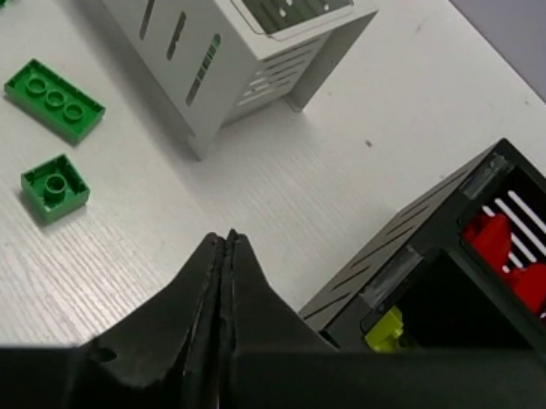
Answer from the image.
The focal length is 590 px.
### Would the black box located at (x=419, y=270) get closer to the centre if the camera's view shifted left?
no

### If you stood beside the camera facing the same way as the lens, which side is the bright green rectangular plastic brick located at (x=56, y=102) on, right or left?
left

